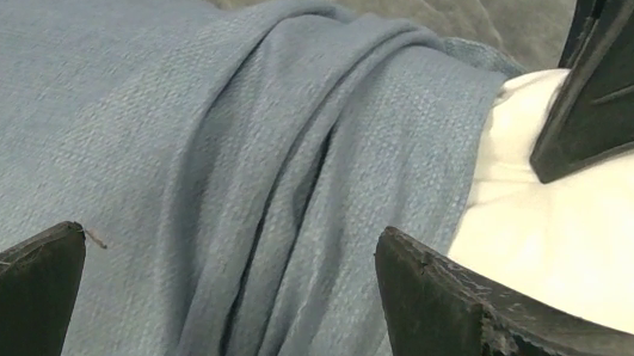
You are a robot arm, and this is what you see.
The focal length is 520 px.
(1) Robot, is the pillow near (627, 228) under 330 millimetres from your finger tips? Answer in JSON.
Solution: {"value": true}
